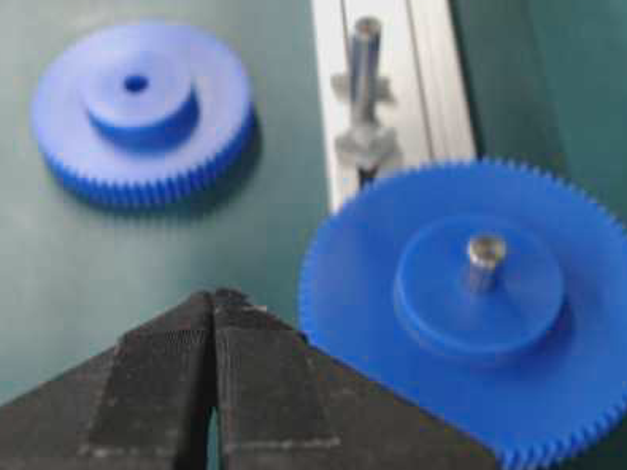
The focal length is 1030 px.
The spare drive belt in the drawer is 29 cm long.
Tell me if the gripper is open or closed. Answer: Closed, or very nearly so.
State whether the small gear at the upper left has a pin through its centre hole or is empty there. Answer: The small gear's centre hole is empty.
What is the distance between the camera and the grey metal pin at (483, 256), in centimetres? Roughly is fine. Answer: 33
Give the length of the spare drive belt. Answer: The spare drive belt is 29 cm long.
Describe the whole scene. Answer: Two blue toothed gears, one small and one large, are seen on a dark green surface. The large gear sits on a metal pin, while another upright metal pin is fixed to a silver rail with nothing on it. Dark gripper fingers reach in from the bottom of the view.
